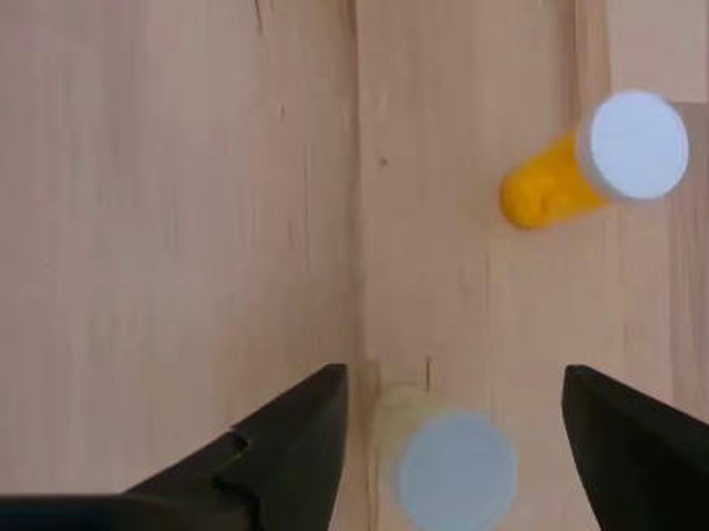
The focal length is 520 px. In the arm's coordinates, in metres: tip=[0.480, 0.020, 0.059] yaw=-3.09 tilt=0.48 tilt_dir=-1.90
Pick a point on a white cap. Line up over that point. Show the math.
White cap: pixel (455, 475)
Where the gripper would land: (409, 368)
Error right in the image: about -0.002 m
Error up in the image: about -0.018 m
Image right, in the arm's axes = (cos(yaw), sin(yaw)) = (cos(-3.09), sin(-3.09)) = (-0.999, -0.052)
Image up, in the arm's axes = (-sin(yaw), cos(yaw)) = (0.052, -0.999)
Move = error right * image right + error up * image up = -0.002 * (-0.999, -0.052) + (-0.018) * (0.052, -0.999) = (0.001, 0.018) m
Target = tip + move = (0.480, 0.020) + (0.001, 0.018) = (0.481, 0.038) m
Length of the move = sqrt(0.001^2 + 0.018^2) = 0.018 m
Already lined up (within 0.02 m)? 0.018 < 0.02, so yes
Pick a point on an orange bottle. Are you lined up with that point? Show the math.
Orange bottle: pixel (594, 162)
Where the gripper would land: (409, 368)
Error right in the image: about 0.031 m
Error up in the image: about 0.049 m
Image right, in the arm's axes = (cos(yaw), sin(yaw)) = (cos(-3.09), sin(-3.09)) = (-0.999, -0.052)
Image up, in the arm's axes = (-sin(yaw), cos(yaw)) = (0.052, -0.999)
Move = error right * image right + error up * image up = 0.031 * (-0.999, -0.052) + 0.049 * (0.052, -0.999) = (-0.028, -0.051) m
Target = tip + move = (0.480, 0.020) + (-0.028, -0.051) = (0.452, -0.031) m
Length of the move = sqrt((-0.028)^2 + (-0.051)^2) = 0.058 m
Lined up (within 0.02 m)? 0.058 >= 0.02, so no
